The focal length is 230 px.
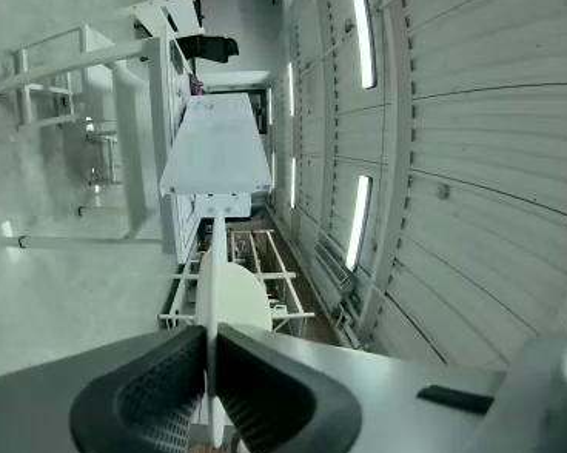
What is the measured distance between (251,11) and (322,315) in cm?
640.5

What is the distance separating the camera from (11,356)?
48.4 cm

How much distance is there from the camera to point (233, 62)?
14.638 feet

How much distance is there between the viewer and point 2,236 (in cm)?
50.0

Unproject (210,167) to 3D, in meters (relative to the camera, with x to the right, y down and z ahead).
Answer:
(-0.162, -0.137, 0.503)

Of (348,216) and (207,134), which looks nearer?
(207,134)

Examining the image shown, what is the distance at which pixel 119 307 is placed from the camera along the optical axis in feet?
5.153

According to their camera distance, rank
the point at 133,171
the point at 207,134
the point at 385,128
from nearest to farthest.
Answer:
the point at 207,134
the point at 133,171
the point at 385,128

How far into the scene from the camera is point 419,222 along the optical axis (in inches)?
99.07

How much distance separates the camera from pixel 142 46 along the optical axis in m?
0.512

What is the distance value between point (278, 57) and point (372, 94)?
2880 millimetres

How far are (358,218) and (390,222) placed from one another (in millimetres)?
396

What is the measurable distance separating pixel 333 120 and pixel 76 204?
164.68 inches

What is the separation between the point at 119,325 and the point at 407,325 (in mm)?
3048

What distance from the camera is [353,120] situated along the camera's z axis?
140.66 inches

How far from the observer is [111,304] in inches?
56.79

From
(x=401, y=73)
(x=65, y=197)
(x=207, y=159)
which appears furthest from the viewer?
(x=401, y=73)

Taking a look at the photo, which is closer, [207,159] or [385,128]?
[207,159]

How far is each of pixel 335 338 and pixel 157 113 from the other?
3.913 meters

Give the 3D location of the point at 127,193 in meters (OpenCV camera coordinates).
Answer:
(-0.545, -0.117, 0.692)

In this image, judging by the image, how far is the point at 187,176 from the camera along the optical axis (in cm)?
46.9

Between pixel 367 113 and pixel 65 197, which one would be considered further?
pixel 367 113

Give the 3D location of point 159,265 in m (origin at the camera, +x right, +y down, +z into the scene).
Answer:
(-1.559, 0.536, 2.687)
